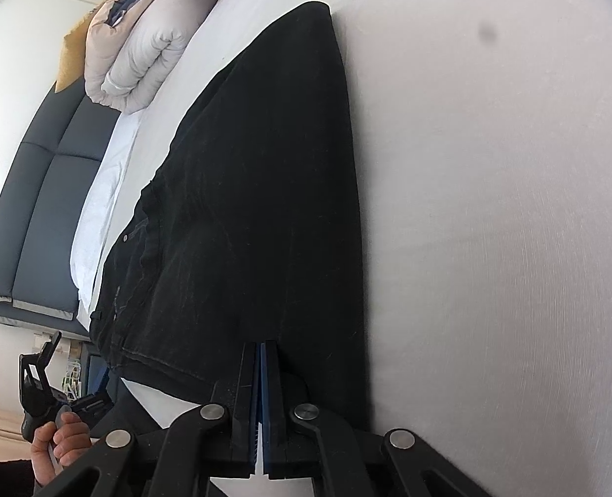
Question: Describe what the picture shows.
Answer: A black gripper is held over black pants laid on a light-coloured bed, with a dark padded headboard, rolled-up bedding and a hand holding another black device off to the left.

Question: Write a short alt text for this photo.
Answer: A gripper reaches toward a dark garment lying on a pale bed.

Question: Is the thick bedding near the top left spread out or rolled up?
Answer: Rolled or bundled up

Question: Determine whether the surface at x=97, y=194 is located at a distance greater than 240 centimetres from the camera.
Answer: nope

